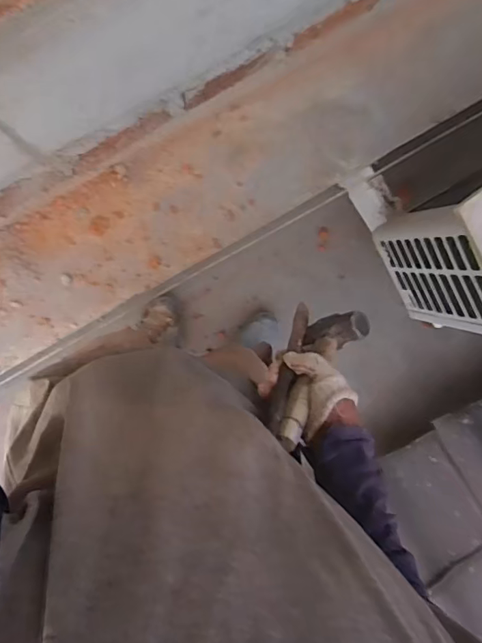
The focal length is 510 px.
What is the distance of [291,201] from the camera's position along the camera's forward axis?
1.138m

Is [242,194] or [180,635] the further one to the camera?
[242,194]

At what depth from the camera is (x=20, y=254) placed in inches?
41.24

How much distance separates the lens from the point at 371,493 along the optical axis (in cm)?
54.1

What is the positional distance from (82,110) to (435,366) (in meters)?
1.274

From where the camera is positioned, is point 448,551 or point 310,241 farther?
point 310,241

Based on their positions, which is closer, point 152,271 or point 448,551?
point 152,271

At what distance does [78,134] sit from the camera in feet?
2.574

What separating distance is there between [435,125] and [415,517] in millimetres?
916

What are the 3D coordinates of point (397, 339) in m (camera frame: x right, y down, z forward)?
(0.459, 0.053, 1.507)

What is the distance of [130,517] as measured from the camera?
0.270 metres

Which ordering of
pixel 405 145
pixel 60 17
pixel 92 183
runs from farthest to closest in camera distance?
pixel 405 145 → pixel 92 183 → pixel 60 17

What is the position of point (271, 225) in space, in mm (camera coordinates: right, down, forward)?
(67, -215, 1141)

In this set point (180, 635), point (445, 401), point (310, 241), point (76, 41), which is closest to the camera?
point (180, 635)

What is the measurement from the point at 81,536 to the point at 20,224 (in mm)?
937

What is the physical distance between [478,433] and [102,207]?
1.031 m

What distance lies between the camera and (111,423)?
0.383 metres

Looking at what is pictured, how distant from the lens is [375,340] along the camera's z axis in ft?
4.879

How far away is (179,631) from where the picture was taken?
0.682ft

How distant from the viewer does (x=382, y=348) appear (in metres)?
1.498

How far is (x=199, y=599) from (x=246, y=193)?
977mm

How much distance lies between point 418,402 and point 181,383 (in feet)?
4.108

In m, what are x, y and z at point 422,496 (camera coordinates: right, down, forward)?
(0.436, 0.423, 1.236)
